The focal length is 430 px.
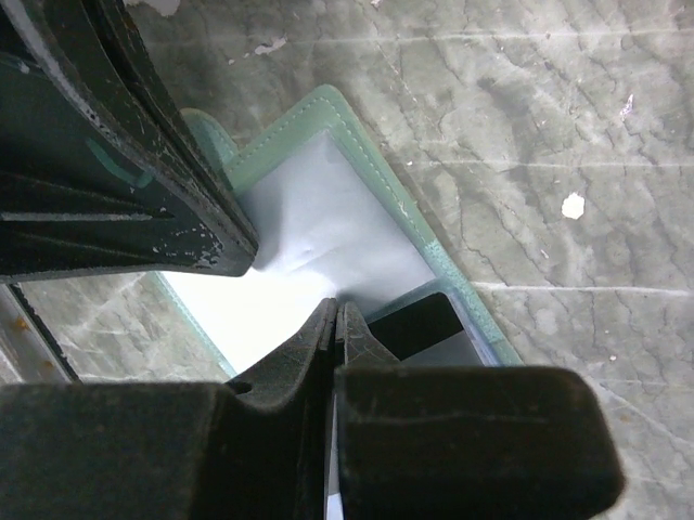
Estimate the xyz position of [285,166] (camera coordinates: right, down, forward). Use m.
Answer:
(-0.023, -0.030, 0.142)

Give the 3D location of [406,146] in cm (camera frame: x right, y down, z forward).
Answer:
(1.6, -3.5, 13.4)

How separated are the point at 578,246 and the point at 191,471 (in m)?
0.131

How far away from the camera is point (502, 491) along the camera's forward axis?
3.5 centimetres

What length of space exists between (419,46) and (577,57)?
1.72 inches

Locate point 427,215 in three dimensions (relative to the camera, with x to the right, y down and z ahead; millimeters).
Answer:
(24, -14, 140)

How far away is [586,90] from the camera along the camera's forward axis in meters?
0.118

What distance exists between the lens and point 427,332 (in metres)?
0.148

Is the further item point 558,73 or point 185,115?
point 185,115

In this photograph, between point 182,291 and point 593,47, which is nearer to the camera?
point 593,47

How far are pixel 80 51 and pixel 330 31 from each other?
73mm

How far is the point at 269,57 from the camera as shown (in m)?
0.133

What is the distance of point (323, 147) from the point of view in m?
0.138

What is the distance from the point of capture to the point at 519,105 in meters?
0.123

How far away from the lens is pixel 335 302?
0.150 m

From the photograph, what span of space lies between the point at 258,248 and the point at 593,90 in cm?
11.3

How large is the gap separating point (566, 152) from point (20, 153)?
0.140 metres

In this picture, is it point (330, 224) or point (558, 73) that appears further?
point (330, 224)

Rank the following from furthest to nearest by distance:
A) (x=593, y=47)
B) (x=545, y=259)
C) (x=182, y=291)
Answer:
(x=182, y=291)
(x=545, y=259)
(x=593, y=47)

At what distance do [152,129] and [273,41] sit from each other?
5.4 centimetres

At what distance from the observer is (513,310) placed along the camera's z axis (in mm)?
144

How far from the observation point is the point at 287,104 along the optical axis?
13.7 centimetres

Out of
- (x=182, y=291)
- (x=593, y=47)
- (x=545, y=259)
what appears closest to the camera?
(x=593, y=47)
